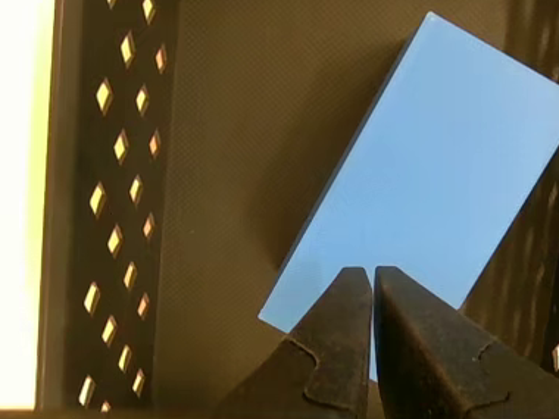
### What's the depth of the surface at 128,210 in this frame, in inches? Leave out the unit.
8.0

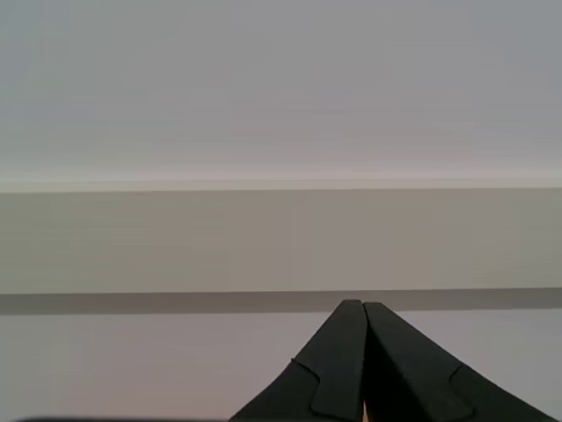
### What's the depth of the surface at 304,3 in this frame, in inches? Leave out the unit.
14.3

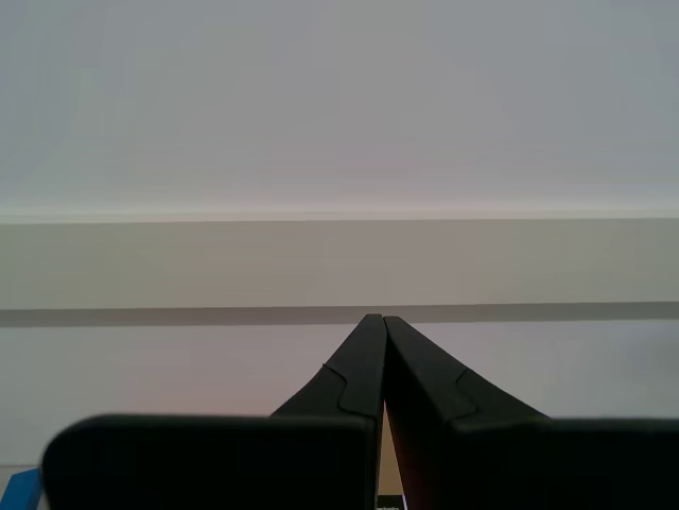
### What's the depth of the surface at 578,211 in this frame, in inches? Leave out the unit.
11.4

